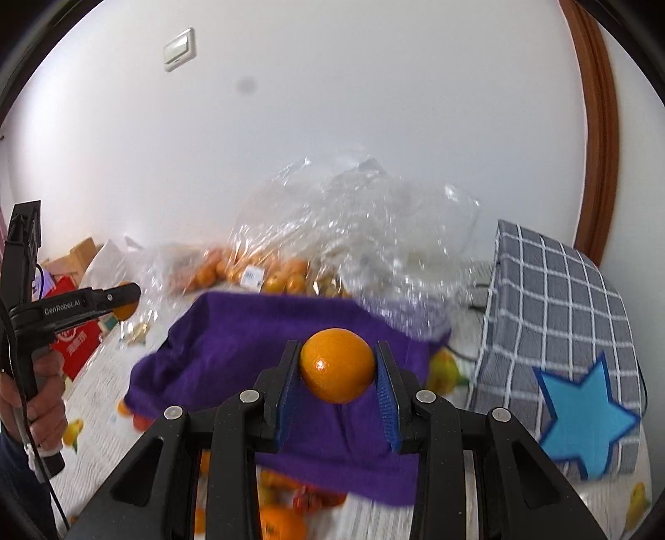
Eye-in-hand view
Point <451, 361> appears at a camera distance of 0.27 m.
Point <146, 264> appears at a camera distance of 0.35 m.
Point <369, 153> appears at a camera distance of 0.38 m.
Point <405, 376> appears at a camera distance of 0.09 m.
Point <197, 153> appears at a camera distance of 0.43 m.
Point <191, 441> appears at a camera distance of 0.06 m.
